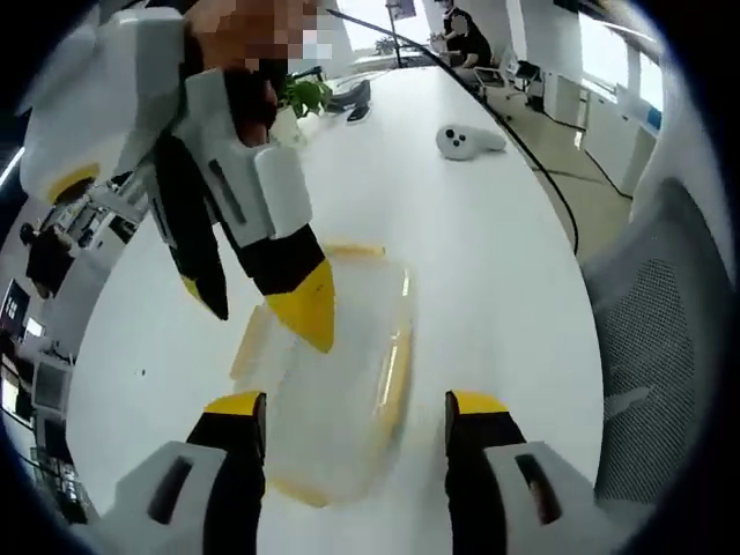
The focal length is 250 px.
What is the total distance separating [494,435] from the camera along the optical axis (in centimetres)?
6.4

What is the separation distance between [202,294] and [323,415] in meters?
0.141

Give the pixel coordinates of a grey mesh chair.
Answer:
[655, 324]

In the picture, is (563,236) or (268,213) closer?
(268,213)

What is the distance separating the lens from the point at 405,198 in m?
0.325

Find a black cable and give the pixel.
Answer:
(540, 165)

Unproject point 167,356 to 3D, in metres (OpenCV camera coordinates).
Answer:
(-0.291, 0.112, 0.259)

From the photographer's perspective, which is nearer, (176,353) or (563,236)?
(563,236)

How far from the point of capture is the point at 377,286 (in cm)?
25.4

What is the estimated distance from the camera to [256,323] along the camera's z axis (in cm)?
25.9

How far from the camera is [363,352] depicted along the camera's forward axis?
0.217 m

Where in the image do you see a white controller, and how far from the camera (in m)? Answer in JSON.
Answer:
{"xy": [468, 141], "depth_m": 0.335}

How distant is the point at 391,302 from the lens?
240mm

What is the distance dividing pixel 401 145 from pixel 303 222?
1.397ft

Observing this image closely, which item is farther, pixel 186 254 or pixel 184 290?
pixel 184 290

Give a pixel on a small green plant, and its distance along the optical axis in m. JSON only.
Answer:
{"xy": [303, 93], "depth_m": 0.447}

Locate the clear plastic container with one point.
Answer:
[341, 382]

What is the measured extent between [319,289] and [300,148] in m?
0.526

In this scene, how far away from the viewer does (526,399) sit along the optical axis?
0.516ft

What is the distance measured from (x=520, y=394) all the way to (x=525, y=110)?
3.890 m

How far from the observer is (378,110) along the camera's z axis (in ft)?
1.899

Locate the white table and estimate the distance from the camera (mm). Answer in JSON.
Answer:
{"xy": [463, 267], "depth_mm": 244}

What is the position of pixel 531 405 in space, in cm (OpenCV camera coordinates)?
(14.2, 10.7, 15.3)
